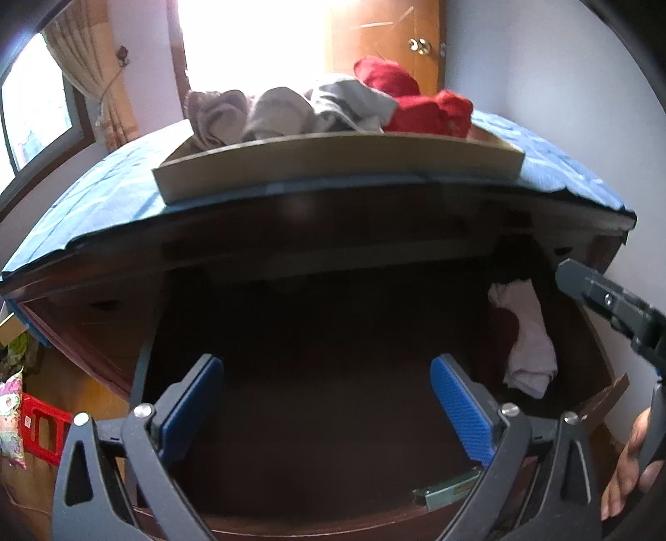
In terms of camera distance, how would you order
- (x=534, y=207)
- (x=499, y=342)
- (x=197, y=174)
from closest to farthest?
(x=197, y=174) → (x=534, y=207) → (x=499, y=342)

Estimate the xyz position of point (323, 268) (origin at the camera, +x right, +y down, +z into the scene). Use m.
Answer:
(-0.003, -0.019, 0.307)

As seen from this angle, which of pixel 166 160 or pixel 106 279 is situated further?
pixel 106 279

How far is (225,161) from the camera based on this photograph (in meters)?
0.14

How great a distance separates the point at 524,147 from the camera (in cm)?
27.7

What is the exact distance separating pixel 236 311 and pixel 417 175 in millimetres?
229

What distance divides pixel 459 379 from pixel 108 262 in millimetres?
264

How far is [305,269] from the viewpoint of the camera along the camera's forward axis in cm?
30.4

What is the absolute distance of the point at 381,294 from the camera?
288mm

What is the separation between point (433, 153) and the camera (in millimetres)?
154

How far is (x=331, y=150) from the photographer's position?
0.15 m

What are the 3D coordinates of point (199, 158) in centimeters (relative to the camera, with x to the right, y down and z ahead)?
(-8.1, -8.0, 13.4)

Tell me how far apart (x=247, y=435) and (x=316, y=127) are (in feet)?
0.89

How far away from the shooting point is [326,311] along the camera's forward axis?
275mm

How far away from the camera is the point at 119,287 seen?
0.24m

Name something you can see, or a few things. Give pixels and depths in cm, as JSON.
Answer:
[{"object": "desk", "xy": [124, 187], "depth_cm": 19.6}]

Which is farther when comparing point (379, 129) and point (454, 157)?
point (379, 129)

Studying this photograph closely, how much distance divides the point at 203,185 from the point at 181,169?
20 millimetres
